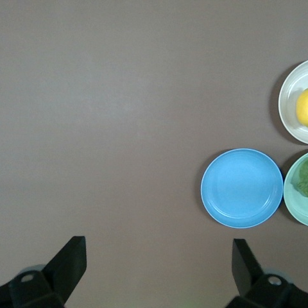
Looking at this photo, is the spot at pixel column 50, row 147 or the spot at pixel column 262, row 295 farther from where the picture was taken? the spot at pixel column 50, row 147
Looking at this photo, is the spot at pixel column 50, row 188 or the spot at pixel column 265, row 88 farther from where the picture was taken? the spot at pixel column 50, row 188
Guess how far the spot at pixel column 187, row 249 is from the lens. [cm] 64 cm
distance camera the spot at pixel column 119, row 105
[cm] 61 cm
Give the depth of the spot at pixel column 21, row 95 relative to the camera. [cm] 64 cm
